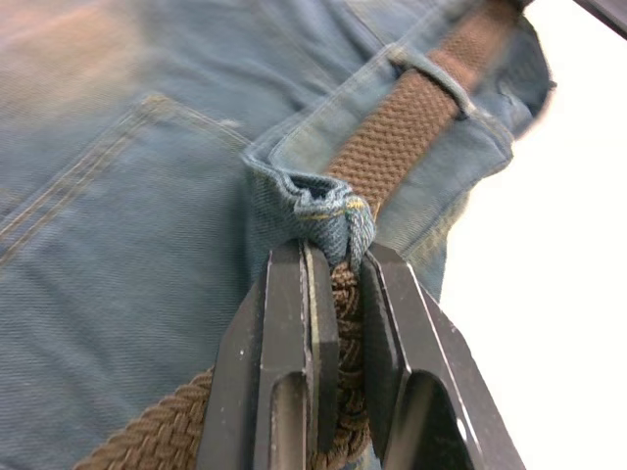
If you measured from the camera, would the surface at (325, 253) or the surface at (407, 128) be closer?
The surface at (325, 253) is the nearer one.
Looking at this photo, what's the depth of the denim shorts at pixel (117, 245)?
Depth: 13.9 centimetres.
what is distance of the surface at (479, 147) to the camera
I'd say 15.8 centimetres.
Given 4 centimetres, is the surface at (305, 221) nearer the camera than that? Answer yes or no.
No.
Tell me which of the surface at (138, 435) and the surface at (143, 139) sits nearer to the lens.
The surface at (138, 435) is nearer the lens.
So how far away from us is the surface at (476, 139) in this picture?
15.9 centimetres or so.
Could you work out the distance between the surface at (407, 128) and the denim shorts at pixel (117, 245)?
Estimated: 11.2 centimetres.
